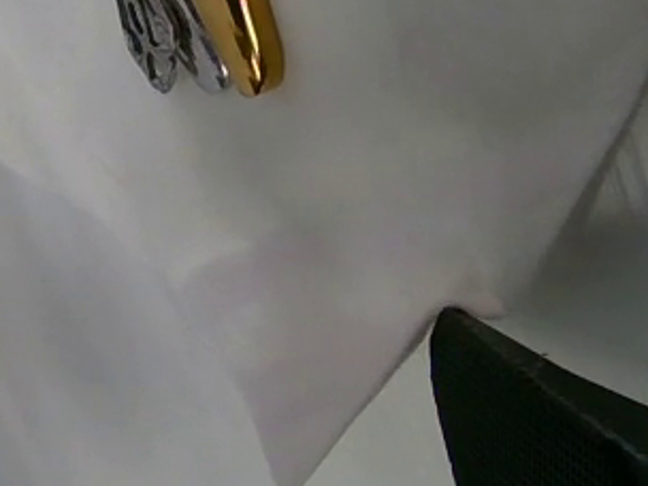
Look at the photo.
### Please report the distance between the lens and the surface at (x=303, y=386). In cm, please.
I'd estimate 20.4 cm.

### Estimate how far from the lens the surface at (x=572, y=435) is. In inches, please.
Depth: 4.1 in.

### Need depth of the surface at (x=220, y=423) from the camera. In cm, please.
I'd say 23.8 cm.

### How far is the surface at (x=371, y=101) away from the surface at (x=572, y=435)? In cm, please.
Approximately 7.4 cm.

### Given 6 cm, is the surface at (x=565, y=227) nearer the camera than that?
No.

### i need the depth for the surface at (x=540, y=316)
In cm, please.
15.3 cm or so.

